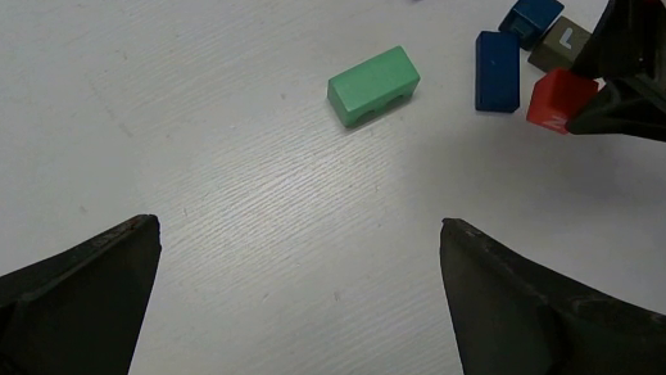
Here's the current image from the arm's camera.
1. To move the view from the green brick @ column 374, row 86 over to the grey cube @ column 562, row 44, should the camera pan left or right? Format: JSON
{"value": "right"}
2. Approaching the green brick @ column 374, row 86 to sweep it apart from the red-orange cube @ column 562, row 93: come at it from the left or right, in camera terms? Format: JSON
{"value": "right"}
3. Is there more horizontal room between the grey cube @ column 562, row 44 and the right edge of the photo than between it and the left edge? Format: JSON
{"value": "no"}
